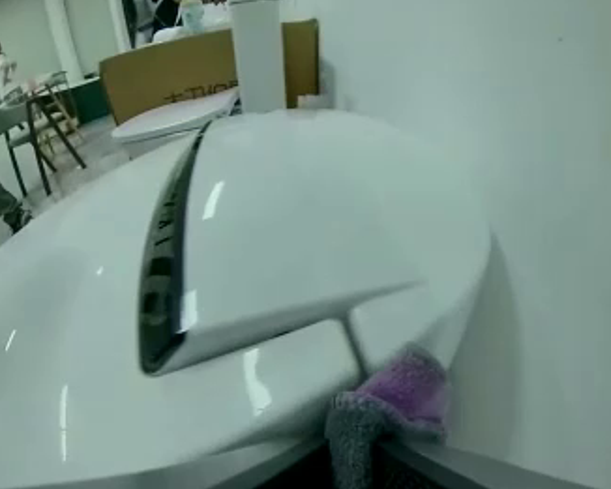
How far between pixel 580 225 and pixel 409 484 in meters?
0.155

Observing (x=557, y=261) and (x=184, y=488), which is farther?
(x=557, y=261)

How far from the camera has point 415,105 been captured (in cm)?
31.5

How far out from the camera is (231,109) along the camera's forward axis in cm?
85.1

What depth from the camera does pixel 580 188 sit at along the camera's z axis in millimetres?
111

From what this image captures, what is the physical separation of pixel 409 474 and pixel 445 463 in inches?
0.44

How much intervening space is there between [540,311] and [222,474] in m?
0.189

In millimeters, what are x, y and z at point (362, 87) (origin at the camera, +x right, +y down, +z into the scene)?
(101, -309, 526)

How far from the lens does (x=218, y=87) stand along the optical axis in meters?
1.085

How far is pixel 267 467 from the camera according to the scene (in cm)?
6.7

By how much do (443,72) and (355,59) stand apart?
377 millimetres

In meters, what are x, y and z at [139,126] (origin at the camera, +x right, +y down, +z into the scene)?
(-0.547, -0.399, 0.888)

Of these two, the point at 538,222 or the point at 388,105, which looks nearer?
the point at 538,222

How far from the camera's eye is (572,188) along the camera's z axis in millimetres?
117

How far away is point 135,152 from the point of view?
2.751 ft

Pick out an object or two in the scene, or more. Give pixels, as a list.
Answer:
- toilet (280, 244)

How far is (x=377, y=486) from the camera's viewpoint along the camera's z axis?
0.251 ft

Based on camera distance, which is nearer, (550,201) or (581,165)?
(581,165)
